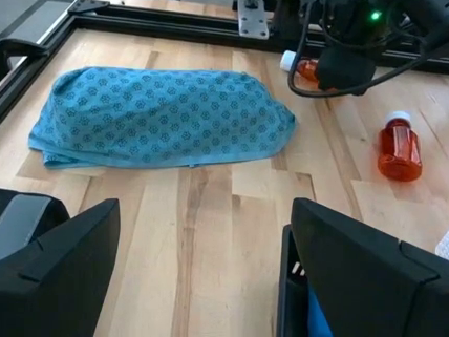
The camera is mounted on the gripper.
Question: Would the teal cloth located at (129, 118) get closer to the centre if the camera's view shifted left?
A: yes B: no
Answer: A

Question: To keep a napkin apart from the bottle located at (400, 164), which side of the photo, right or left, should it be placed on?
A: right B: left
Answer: B

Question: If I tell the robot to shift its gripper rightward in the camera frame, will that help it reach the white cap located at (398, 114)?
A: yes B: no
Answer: A

